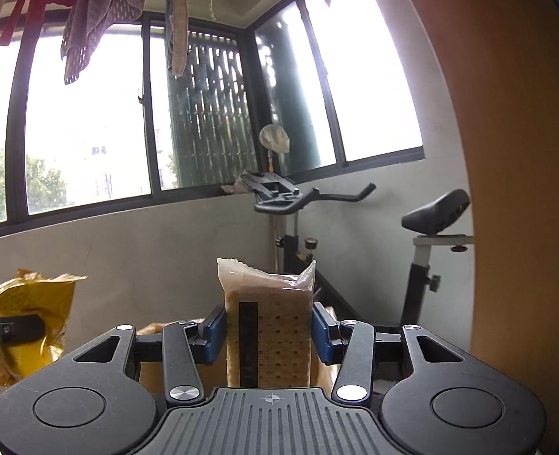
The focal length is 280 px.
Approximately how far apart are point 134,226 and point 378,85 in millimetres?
1277

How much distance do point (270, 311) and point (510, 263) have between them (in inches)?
17.57

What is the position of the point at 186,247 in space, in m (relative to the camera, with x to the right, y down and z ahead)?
(-0.438, 0.092, 1.310)

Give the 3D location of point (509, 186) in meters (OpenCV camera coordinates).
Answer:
(0.361, -0.072, 0.346)

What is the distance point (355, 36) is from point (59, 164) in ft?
5.194

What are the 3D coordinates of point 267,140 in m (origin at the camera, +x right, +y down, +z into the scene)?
(-0.067, -0.499, 1.608)

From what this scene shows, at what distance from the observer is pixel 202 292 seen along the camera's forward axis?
134.0cm

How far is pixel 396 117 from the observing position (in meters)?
1.160

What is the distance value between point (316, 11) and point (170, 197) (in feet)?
4.386

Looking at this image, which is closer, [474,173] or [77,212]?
[474,173]

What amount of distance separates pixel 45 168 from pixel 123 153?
0.430m

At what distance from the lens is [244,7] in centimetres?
153.2

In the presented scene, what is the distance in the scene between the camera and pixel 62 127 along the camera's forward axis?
1096 millimetres

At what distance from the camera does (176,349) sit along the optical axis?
0.251 feet

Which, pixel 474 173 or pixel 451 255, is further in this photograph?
pixel 451 255

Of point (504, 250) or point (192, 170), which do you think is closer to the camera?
point (504, 250)

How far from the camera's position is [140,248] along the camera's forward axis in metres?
1.170

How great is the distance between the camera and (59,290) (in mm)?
174

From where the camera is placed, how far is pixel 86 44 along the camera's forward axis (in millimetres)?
780

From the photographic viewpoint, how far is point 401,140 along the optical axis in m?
1.172

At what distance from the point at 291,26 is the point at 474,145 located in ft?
5.277

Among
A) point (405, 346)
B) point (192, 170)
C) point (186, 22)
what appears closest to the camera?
point (405, 346)

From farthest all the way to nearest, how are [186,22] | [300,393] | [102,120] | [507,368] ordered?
[102,120] → [186,22] → [507,368] → [300,393]
